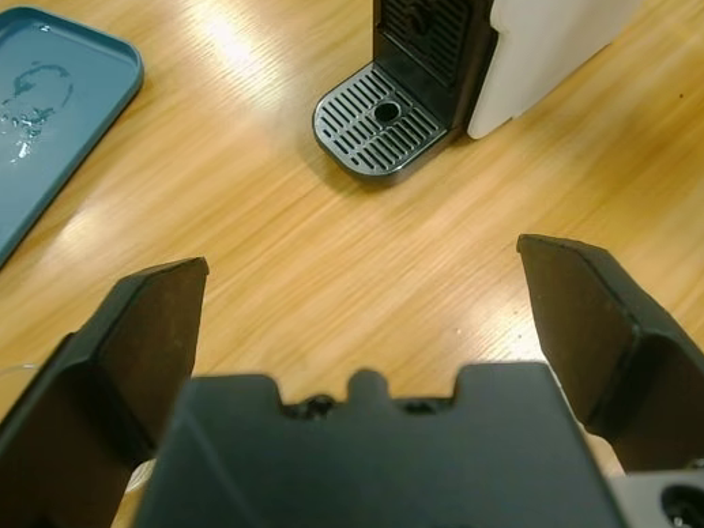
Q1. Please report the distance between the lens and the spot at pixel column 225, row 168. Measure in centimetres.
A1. Close to 32 centimetres.

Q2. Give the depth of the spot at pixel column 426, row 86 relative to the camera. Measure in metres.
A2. About 0.29 metres from the camera.

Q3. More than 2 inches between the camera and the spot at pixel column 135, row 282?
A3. yes

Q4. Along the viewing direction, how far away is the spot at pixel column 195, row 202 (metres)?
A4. The spot at pixel column 195, row 202 sits about 0.31 metres away.

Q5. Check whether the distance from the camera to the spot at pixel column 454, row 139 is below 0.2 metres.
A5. no

